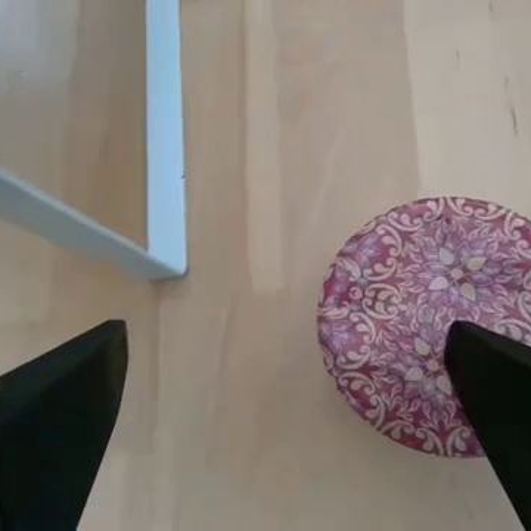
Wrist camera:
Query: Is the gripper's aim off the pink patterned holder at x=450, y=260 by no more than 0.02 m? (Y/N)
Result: N
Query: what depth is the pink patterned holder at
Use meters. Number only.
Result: 0.115
